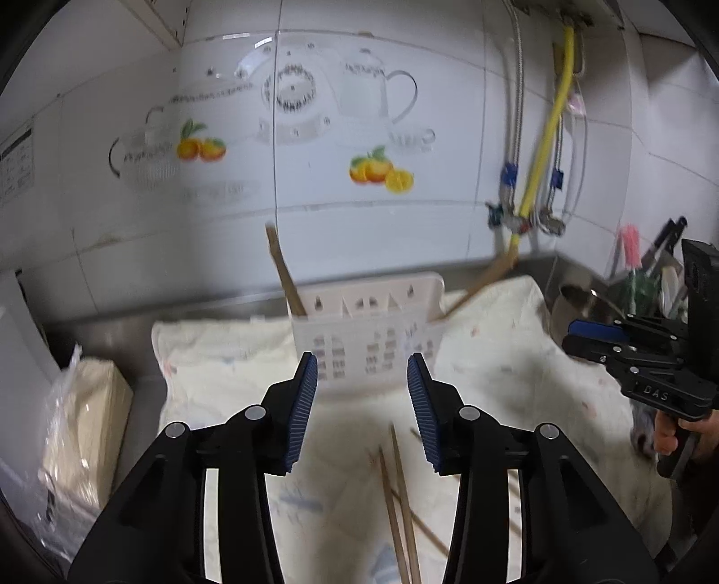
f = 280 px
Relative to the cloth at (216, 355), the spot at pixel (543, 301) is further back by 20.5 cm.
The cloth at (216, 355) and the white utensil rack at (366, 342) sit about 22.0 cm from each other.
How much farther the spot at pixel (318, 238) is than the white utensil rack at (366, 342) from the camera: 7.5 cm.
